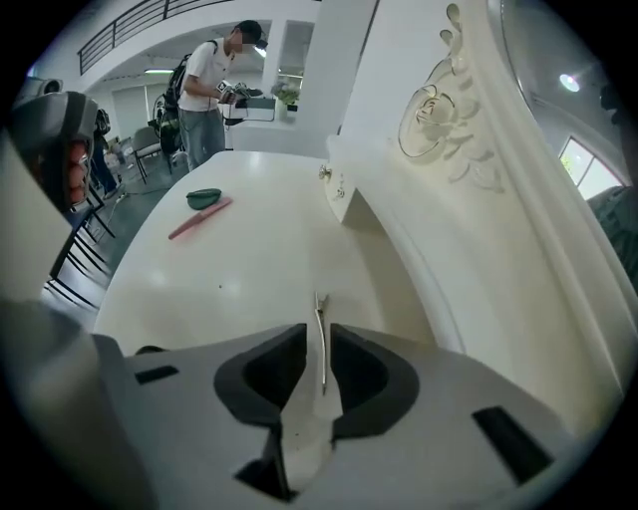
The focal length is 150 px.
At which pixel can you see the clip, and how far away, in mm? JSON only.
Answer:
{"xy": [323, 345], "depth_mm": 109}

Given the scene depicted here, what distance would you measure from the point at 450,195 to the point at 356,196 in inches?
4.66

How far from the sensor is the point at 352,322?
12.6cm

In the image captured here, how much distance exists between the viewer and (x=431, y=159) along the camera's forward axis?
0.161 metres

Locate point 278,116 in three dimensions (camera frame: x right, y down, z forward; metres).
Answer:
(-0.307, -1.022, 0.864)

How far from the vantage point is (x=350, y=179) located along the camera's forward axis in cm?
17.5

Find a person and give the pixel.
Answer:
(215, 81)

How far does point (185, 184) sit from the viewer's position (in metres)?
0.218

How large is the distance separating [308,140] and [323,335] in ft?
3.142

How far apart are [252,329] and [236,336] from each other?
14 millimetres

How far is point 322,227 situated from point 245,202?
4.82 inches

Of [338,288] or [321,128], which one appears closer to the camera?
[338,288]

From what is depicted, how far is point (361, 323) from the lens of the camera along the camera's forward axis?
127 mm

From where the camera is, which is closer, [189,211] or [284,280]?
[284,280]

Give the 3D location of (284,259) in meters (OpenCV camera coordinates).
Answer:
(-0.038, 0.007, 0.158)

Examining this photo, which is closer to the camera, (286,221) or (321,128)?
(286,221)

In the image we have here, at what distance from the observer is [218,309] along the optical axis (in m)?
0.112

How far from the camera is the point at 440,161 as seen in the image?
0.148 meters

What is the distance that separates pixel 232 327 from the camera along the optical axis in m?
0.106
